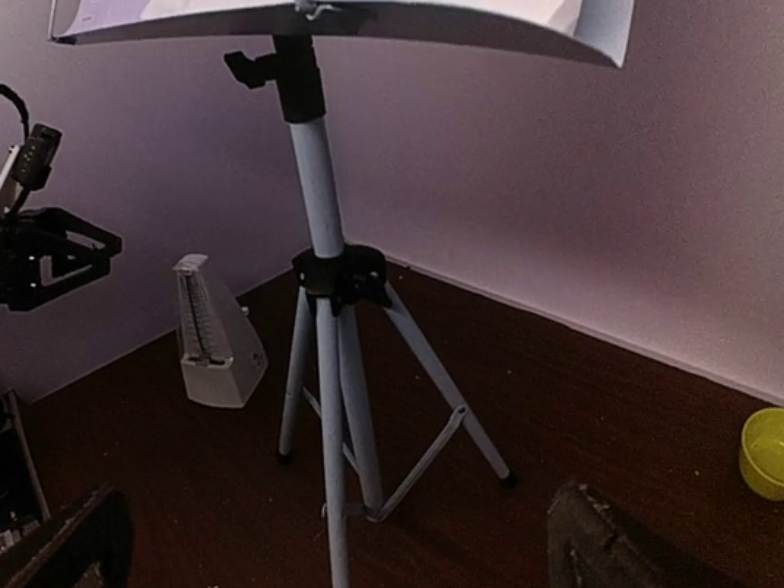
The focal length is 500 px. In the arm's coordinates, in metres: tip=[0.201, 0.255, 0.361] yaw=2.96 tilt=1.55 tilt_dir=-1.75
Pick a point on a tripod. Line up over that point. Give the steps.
Tripod: at (340, 276)
Spot straight below the gripper: below the picture
Error right in the picture: about -0.004 m
Error up in the picture: about 0.204 m
Picture right, in the arm's axes = (cos(yaw), sin(yaw)) = (cos(2.96), sin(2.96)) = (-0.984, 0.181)
Picture up, in the arm's axes = (-sin(yaw), cos(yaw)) = (-0.181, -0.984)
Move = error right * picture right + error up * picture up = -0.004 * (-0.984, 0.181) + 0.204 * (-0.181, -0.984) = (-0.033, -0.201) m
Goal = tip + move = (0.201, 0.255) + (-0.033, -0.201) = (0.168, 0.054) m
Distance to move = sqrt((-0.033)^2 + (-0.201)^2) = 0.204 m
Already lined up (within 0.02 m)? 0.204 >= 0.02, so no
